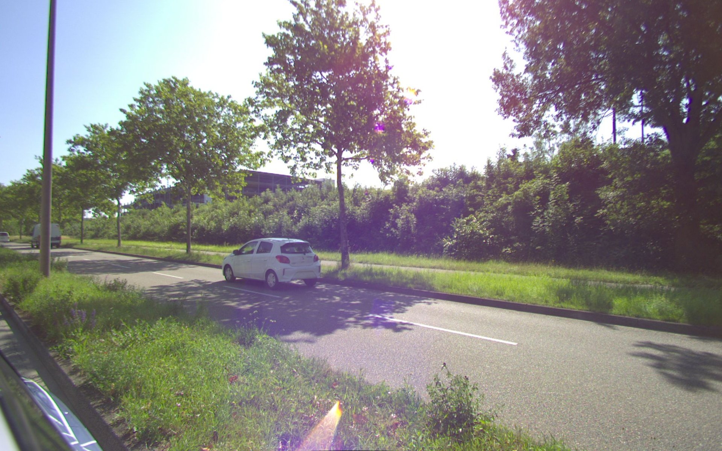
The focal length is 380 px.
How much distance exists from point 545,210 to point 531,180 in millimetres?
2298

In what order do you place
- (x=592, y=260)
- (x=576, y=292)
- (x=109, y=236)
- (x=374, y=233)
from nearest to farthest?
(x=576, y=292)
(x=592, y=260)
(x=374, y=233)
(x=109, y=236)

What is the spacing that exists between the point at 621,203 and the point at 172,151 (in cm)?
2405

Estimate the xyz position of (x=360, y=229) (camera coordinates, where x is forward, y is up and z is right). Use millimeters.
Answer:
(28944, -384, 419)

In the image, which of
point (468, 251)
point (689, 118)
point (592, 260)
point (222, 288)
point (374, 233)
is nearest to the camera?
point (222, 288)

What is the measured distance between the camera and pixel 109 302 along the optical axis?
670 cm

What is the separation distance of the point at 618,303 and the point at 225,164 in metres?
22.7

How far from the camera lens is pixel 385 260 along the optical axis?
21940 millimetres

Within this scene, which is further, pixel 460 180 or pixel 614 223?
pixel 460 180

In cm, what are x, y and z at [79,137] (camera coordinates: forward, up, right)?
(3472, 777, -2553)

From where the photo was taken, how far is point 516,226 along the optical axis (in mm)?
22349

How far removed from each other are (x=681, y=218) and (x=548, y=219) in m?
6.72

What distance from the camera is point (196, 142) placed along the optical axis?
23843 mm

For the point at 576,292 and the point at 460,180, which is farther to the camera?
the point at 460,180

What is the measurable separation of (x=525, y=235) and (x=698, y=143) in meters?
8.57

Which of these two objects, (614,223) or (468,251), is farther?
(468,251)

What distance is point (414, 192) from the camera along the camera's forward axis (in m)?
31.7

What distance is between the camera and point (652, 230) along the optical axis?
713 inches

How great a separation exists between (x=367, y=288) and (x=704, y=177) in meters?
17.0

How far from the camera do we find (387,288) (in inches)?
433

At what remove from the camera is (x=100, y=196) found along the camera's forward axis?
121 ft

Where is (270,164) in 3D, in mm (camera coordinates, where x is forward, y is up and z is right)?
(17402, 2674, -3957)

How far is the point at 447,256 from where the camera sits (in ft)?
75.1
